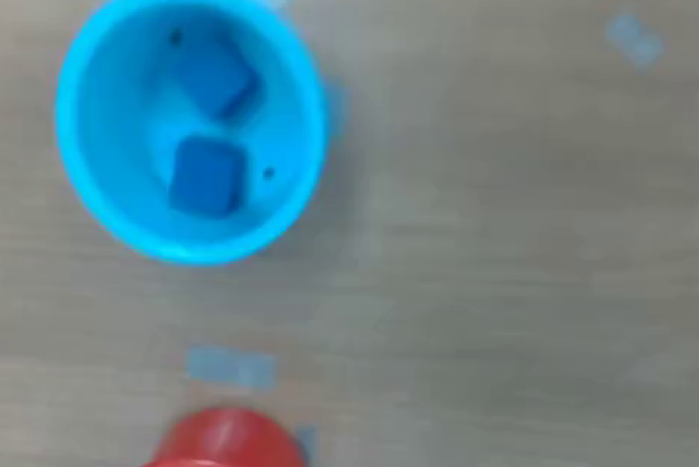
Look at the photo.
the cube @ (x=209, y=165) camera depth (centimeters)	38.3
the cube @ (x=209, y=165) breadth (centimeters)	2.9
